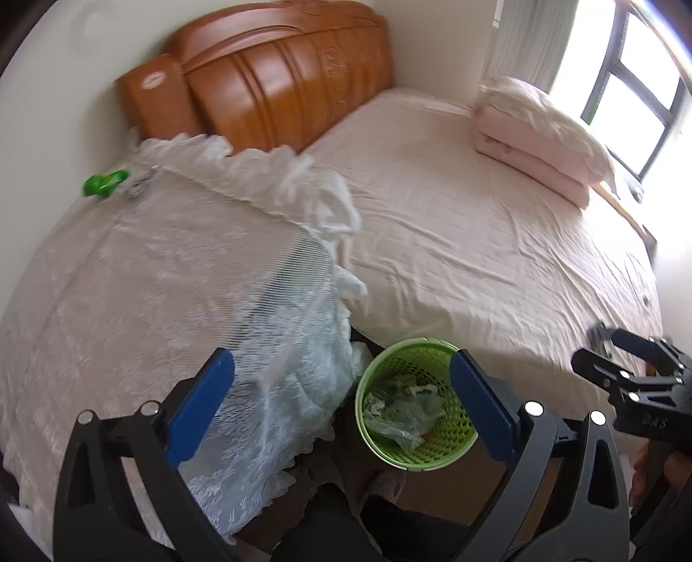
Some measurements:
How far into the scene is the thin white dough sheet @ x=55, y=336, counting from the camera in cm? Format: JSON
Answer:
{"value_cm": null}
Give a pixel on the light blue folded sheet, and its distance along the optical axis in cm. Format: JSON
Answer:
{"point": null, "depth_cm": null}
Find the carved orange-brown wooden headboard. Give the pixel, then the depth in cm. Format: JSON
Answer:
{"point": [276, 78], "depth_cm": 60.6}
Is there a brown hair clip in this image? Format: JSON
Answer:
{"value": false}
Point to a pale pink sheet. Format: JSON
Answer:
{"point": [453, 243]}
